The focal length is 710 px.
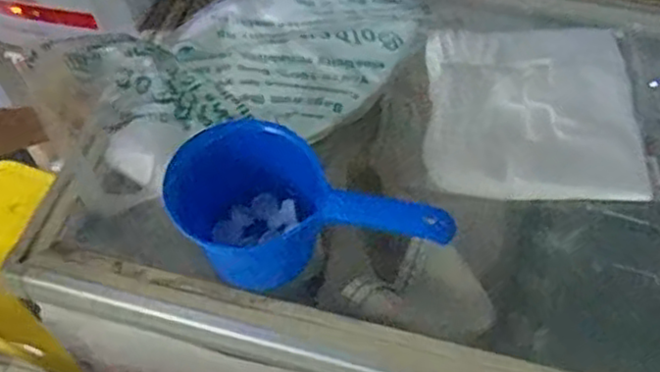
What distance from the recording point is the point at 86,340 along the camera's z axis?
872 millimetres

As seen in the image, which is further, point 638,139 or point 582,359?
point 582,359

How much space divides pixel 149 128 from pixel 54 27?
345mm

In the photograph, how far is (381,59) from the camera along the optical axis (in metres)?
0.92

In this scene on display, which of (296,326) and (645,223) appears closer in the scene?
(296,326)

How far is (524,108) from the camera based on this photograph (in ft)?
2.85

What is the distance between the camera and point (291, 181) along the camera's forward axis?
70.6 centimetres

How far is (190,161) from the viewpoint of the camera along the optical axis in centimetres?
68.6

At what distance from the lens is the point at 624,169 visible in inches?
32.93

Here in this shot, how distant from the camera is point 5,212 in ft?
4.43

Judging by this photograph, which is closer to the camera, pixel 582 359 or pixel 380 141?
pixel 380 141

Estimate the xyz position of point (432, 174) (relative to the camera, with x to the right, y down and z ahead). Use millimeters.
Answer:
(118, -13, 813)

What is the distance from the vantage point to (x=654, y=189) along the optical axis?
32.62 inches

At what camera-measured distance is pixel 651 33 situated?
1.08 m

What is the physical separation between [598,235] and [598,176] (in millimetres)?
276

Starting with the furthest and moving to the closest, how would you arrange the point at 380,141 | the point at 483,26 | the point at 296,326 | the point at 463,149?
1. the point at 483,26
2. the point at 380,141
3. the point at 463,149
4. the point at 296,326

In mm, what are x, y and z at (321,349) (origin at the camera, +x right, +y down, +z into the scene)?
(-9, 167, 729)

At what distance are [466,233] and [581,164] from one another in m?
0.24

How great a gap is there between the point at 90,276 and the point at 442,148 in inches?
16.24

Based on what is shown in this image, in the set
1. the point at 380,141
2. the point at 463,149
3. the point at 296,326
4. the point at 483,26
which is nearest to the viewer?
the point at 296,326

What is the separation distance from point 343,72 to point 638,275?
553 millimetres

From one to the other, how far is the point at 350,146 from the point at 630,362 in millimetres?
547

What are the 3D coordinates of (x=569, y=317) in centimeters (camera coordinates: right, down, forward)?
(37.7, 20.7, 111.0)
